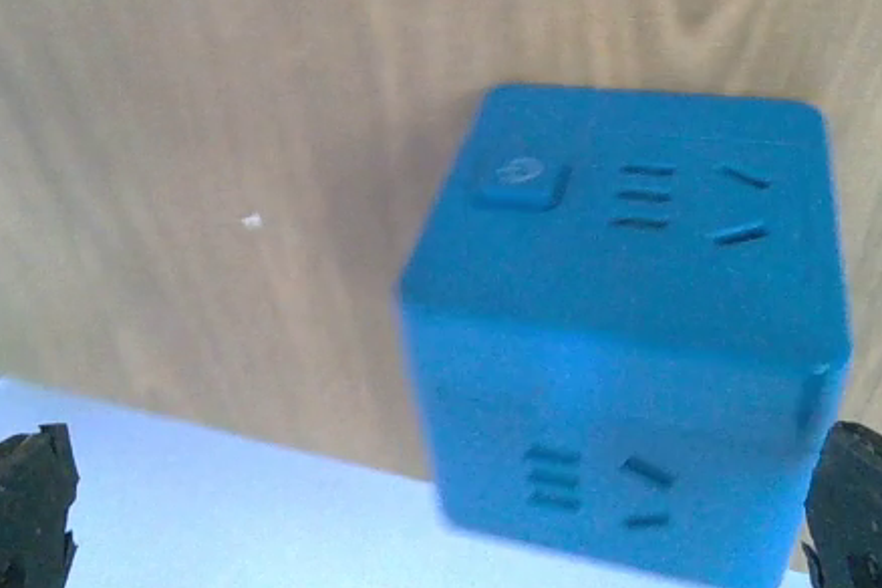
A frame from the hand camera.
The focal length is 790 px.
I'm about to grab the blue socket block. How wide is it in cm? Approx. 5.7 centimeters
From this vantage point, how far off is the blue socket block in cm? Approx. 10.5 centimeters
